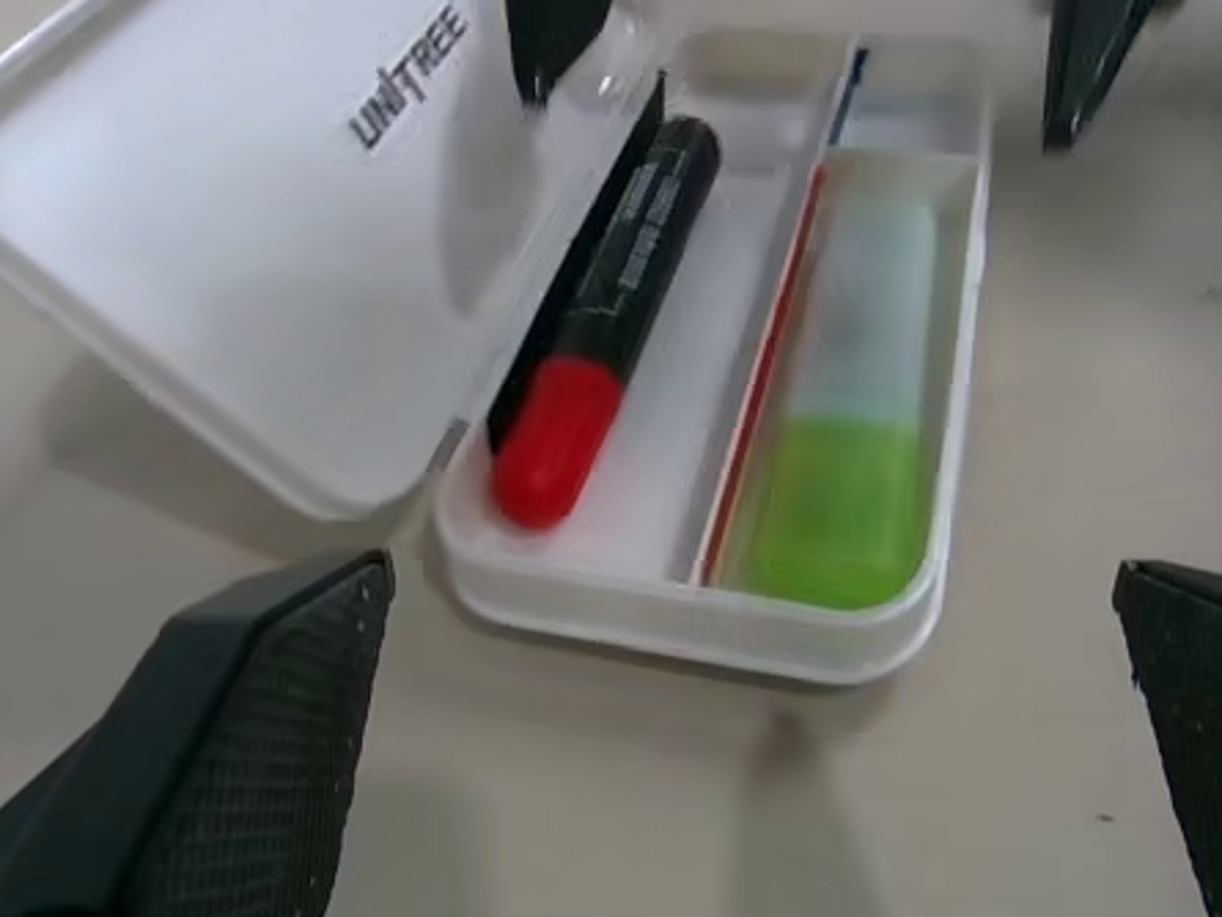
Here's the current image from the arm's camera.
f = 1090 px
Question: How wide should I open the fingers to get around the red marker seen at 550,454? Measure in inches. Answer in a sentence.
Answer: The breadth of the red marker seen at 550,454 is about 0.6 inches.

Question: How far is the red marker seen at 550,454 from where the picture was taken? Measure in inches. Answer in a sentence.
Answer: In this image, the depth of the red marker seen at 550,454 is roughly 7.4 inches.

Question: How far does the camera sit from the green marker seen at 841,495? Measure in inches. Answer in a sentence.
Answer: Relative to the camera, the green marker seen at 841,495 sits at a depth of 7.1 inches.

